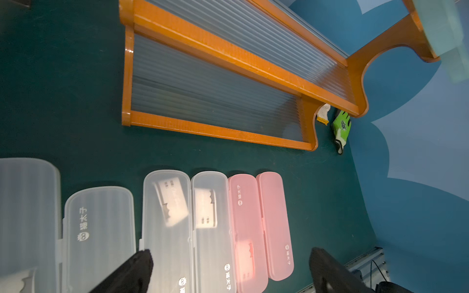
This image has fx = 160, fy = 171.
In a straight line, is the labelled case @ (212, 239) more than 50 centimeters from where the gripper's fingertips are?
No
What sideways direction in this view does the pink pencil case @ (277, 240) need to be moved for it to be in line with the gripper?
left
